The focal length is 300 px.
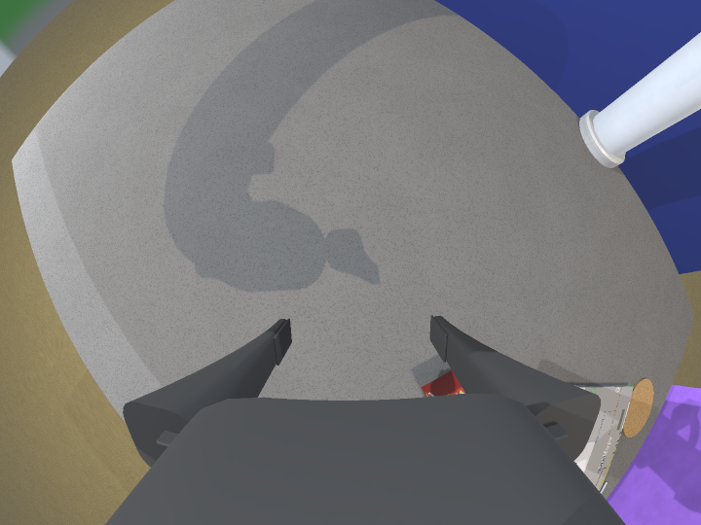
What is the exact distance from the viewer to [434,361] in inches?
9.79

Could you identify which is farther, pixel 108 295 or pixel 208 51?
pixel 208 51

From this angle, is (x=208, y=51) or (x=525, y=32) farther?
(x=525, y=32)

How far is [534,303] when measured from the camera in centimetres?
26.3

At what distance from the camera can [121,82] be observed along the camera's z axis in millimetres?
275

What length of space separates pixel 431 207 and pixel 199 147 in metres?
0.242

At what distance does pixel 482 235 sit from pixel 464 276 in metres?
0.045

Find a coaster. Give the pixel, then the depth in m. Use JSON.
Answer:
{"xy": [639, 407], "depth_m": 0.248}

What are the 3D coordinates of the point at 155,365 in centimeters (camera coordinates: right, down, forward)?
(-18.5, 9.8, 23.0)

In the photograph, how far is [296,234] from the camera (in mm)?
258

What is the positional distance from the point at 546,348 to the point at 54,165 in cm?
65.5

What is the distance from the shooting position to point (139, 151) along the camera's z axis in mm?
261

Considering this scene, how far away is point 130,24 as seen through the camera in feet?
3.819

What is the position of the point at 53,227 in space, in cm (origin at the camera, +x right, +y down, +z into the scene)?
(-37.3, -4.3, 24.0)

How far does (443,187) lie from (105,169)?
14.92 inches

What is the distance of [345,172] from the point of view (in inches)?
10.62

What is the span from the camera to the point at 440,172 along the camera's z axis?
277mm

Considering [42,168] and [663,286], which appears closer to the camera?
[42,168]
